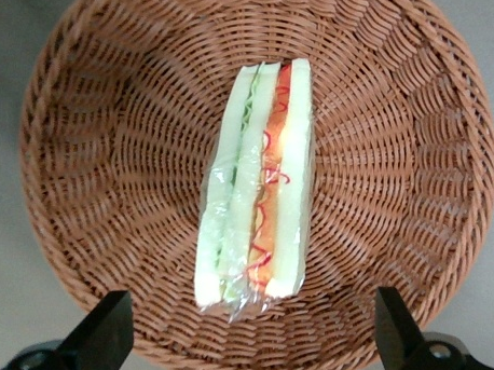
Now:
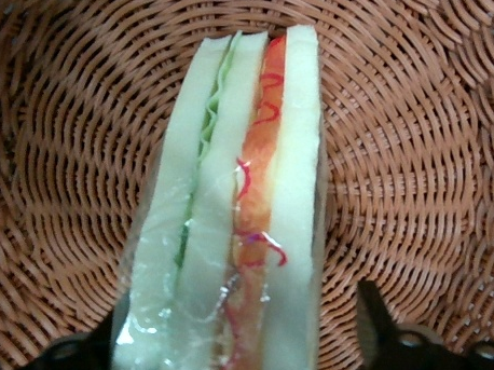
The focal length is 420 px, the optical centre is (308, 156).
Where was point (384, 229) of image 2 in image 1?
[354, 186]
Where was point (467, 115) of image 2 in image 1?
[405, 113]
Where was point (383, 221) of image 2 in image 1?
[353, 181]
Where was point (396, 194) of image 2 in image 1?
[361, 163]
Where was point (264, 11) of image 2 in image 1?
[277, 49]
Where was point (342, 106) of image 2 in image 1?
[325, 107]
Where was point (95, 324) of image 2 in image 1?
[161, 258]
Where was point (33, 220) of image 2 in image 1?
[124, 186]
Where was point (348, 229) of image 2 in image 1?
[331, 186]
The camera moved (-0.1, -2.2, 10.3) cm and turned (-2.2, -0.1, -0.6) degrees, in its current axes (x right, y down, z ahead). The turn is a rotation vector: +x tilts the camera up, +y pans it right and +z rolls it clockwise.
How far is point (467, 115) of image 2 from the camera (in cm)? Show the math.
Match in image 1: (405, 113)
Lens distortion: small
Corrected for the turn = (405, 113) rotated by (2.2, 0.1, 0.6) degrees = (407, 98)
Parallax in x = 407 - 467 = -60 px
Pixels from centre = 407 - 308 = 99 px
Depth = (focal length × move right - pixels from centre × move ahead) / parallax = (420 × (-0.1) - 99 × 10.3) / (-60) = (-42 - 1019.7) / (-60) = -1061.7 / (-60) = 17.7 cm
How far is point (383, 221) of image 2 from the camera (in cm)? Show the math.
Match in image 1: (353, 181)
Lens distortion: small
Corrected for the turn = (353, 181) rotated by (2.2, 0.1, 0.6) degrees = (353, 165)
Parallax in y = 165 - 221 = -56 px
Pixels from centre = 165 - 156 = 9 px
Depth = (focal length × move down - pixels from centre × move ahead) / parallax = (420 × (-2.2) - 9 × 10.3) / (-56) = (-924 - 92.7) / (-56) = -1016.7 / (-56) = 18.2 cm
